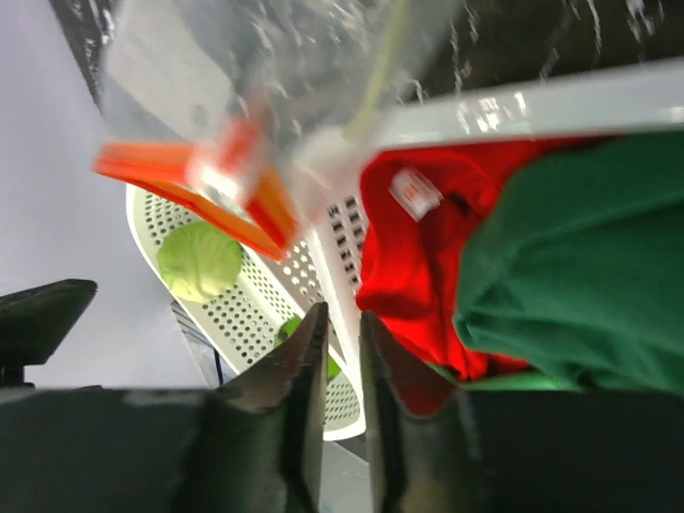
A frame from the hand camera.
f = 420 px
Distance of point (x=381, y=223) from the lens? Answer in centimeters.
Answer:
21.9 cm.
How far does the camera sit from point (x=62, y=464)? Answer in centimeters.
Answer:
3.1 cm.
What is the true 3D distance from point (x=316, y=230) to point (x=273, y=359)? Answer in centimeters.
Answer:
16.9 cm.
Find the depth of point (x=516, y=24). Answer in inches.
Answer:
9.0 in.
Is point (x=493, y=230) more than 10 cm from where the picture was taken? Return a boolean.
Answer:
True
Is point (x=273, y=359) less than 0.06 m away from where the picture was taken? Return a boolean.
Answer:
False
